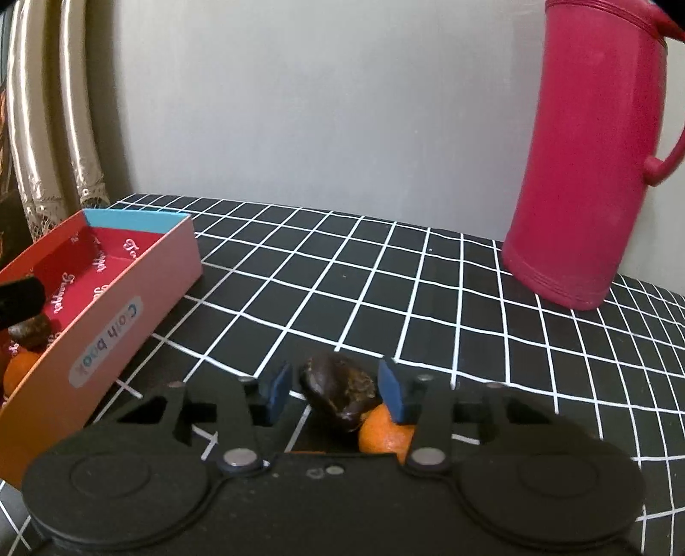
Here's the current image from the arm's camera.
the dark brown fruit near (338, 391) z distance from camera (centimetres) ... 13.1
the white grid near (385, 278) distance to camera (centimetres) ... 26.8
est. distance the white grid near (385, 278) to the dark brown fruit near (338, 391) (centimetres) ... 15.3
extra camera distance the spot at (127, 143) compared to the spot at (425, 365) (centimetres) ... 26.2
